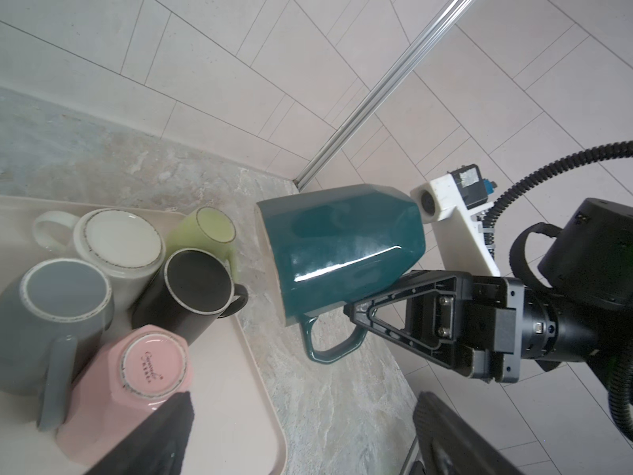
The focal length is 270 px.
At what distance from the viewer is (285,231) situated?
0.514 ft

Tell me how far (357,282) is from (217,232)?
222mm

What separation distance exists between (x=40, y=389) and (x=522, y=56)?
3.096 feet

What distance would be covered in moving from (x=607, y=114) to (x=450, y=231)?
0.605 meters

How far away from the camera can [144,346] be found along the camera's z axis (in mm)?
193

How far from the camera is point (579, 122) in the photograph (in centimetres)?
58.3

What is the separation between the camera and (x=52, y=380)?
17.6cm

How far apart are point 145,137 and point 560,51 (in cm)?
85.8

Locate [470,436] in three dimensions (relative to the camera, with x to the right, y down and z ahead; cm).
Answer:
(4.2, 5.1, 7.2)

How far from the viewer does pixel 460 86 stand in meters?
0.696

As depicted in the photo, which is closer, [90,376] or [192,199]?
[90,376]

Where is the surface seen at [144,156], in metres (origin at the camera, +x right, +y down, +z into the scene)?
(-0.310, -0.135, 0.469)

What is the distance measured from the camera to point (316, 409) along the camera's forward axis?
41.5 cm

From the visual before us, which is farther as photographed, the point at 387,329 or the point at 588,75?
the point at 588,75

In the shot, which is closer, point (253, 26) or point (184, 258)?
point (184, 258)

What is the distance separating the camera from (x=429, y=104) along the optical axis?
73.4 cm

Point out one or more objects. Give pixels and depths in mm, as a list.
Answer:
- upside-down black mug (190, 287): 267 mm

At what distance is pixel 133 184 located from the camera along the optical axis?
0.417m
